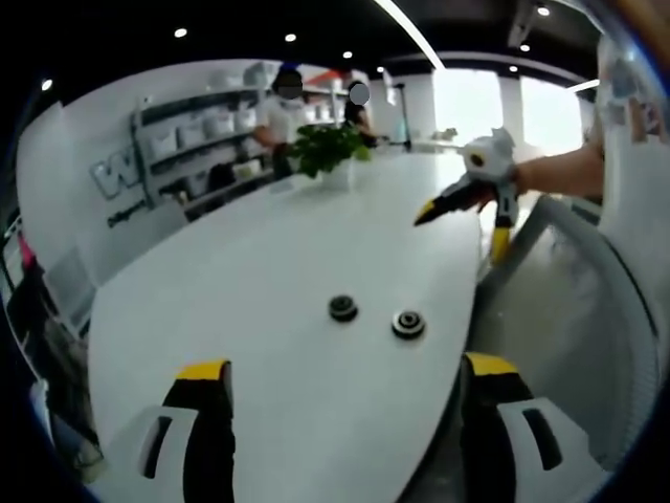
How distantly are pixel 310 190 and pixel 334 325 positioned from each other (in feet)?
2.588

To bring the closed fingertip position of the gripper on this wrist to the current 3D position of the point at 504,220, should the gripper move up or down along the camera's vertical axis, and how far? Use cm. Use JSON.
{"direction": "up", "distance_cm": 11.1}

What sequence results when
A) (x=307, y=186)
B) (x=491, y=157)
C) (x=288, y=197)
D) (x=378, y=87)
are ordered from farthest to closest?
(x=378, y=87)
(x=307, y=186)
(x=288, y=197)
(x=491, y=157)

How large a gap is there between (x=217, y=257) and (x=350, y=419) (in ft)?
1.776

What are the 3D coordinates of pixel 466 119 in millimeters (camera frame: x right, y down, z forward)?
(2734, -3019, 3646)

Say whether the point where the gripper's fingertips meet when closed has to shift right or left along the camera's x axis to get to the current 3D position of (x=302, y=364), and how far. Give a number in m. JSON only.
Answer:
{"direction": "left", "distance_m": 0.055}

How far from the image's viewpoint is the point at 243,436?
0.576 feet

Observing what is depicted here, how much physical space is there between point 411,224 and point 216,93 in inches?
90.76

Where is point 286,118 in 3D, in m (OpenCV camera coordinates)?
(-0.406, -1.012, 1.368)

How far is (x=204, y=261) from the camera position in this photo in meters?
0.550

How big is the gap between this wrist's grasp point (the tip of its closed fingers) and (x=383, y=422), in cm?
14.0

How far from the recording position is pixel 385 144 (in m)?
1.951

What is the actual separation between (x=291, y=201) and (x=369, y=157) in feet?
1.213

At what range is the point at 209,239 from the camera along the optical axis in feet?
2.245

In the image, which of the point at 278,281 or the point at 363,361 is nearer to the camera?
the point at 363,361

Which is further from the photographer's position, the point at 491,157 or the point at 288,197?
the point at 288,197

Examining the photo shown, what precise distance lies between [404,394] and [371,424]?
2.02 inches

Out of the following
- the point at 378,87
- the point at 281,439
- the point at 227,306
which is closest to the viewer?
the point at 281,439

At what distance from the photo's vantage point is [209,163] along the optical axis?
217.2 centimetres

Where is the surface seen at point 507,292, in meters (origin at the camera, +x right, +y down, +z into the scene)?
(0.294, 0.063, 0.314)

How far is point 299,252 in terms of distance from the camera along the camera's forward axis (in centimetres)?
51.0

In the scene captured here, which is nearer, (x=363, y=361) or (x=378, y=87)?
(x=363, y=361)

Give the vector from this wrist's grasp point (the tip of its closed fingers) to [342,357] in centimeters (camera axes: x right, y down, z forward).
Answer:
(-0.2, 6.9, 14.9)

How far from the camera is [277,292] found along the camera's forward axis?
394mm

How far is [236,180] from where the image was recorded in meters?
2.117

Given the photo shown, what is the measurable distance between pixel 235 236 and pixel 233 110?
247.7 cm

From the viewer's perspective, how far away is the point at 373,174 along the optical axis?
1.088 metres
